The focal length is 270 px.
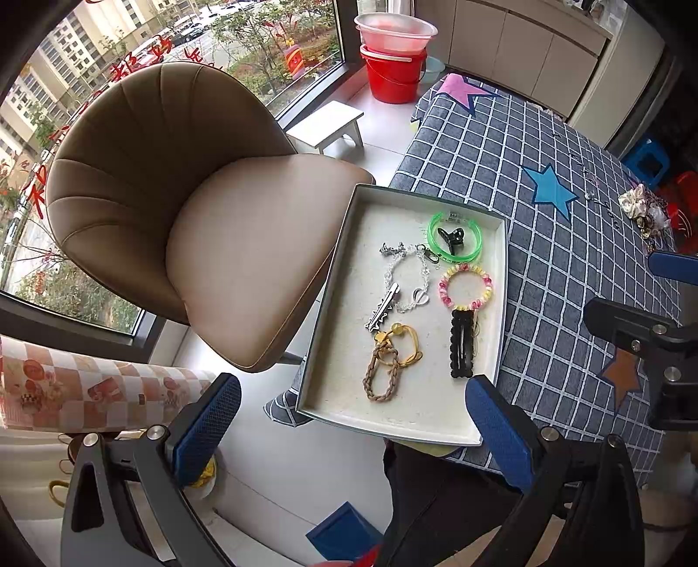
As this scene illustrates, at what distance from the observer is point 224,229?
0.52 m

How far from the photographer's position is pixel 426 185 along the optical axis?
0.37m

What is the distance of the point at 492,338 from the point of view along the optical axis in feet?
0.97

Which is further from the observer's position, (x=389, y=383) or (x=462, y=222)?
(x=462, y=222)

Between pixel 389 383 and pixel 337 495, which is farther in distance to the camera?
pixel 337 495

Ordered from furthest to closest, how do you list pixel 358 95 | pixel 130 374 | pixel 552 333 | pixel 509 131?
pixel 358 95 → pixel 130 374 → pixel 509 131 → pixel 552 333

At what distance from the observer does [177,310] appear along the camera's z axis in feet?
1.55

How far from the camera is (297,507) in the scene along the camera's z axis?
2.437 feet

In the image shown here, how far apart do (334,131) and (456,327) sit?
91.9 cm

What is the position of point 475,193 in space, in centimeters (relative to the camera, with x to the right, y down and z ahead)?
(18.8, -15.9, 35.9)

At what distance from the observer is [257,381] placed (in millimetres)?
886

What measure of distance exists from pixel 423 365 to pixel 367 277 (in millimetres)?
126

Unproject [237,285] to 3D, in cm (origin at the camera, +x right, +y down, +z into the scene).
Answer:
(-21.7, -2.5, 48.1)

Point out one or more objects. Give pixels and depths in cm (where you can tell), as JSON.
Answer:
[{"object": "silver chain bracelet", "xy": [408, 277]}, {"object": "yellow band", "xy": [416, 356]}, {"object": "green bangle", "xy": [477, 241]}, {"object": "silver alligator clip", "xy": [384, 312], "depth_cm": 31.5}, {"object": "brown upholstered chair", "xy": [183, 209], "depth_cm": 55.5}, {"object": "black scalloped snap clip", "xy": [462, 344], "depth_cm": 29.6}]

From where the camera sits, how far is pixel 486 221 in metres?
0.33

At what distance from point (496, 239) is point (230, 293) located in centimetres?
46.3

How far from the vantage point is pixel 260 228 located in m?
0.51

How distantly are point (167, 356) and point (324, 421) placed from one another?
94.1 centimetres
